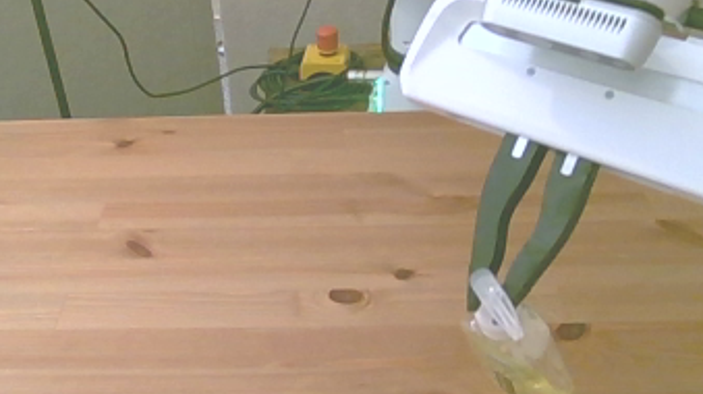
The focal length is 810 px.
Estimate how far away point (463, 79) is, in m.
0.471
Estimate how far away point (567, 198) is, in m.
0.435
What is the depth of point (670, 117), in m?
0.408
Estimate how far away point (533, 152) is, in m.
0.449
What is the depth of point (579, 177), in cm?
43.3
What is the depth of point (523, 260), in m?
0.441
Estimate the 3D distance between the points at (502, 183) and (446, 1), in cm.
11.3
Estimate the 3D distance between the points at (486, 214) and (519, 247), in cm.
2.7
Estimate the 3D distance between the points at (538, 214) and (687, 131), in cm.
8.5
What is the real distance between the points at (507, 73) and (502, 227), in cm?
8.6
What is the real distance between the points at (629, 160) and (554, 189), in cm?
4.2
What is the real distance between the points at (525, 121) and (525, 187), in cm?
3.7
